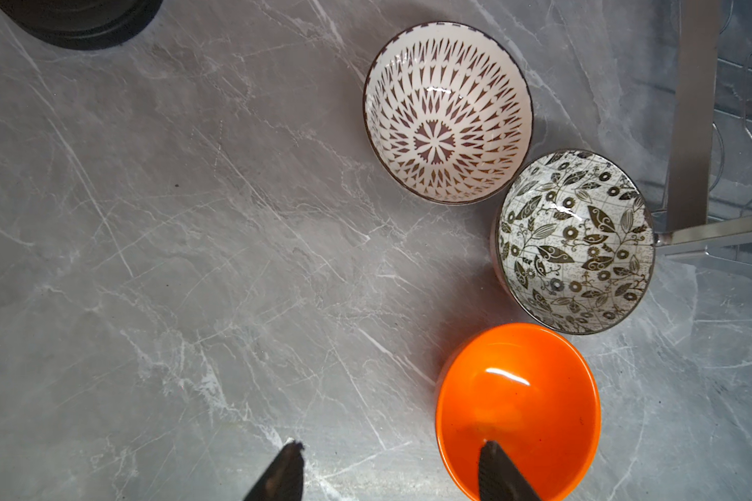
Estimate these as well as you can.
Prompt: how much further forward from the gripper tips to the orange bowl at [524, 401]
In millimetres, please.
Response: 122 mm.

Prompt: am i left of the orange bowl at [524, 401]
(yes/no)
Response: Yes.

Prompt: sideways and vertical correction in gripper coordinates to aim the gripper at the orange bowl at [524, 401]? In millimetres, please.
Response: Right 97 mm, down 109 mm.

